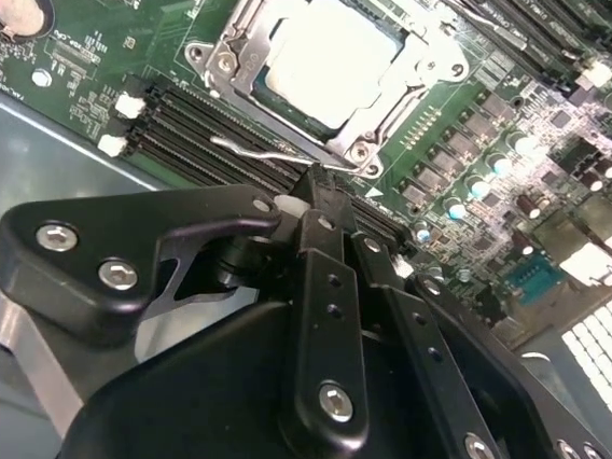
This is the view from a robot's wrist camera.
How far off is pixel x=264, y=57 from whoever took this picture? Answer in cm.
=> The depth is 16.8 cm.
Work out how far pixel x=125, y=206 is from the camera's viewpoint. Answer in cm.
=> About 8.4 cm.
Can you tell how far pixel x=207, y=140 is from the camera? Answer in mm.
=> Around 192 mm.
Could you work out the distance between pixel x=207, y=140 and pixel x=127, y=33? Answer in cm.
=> That's roughly 5.4 cm.
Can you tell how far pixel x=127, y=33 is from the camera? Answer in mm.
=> The depth is 170 mm.
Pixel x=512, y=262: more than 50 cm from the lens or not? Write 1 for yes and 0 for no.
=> 0
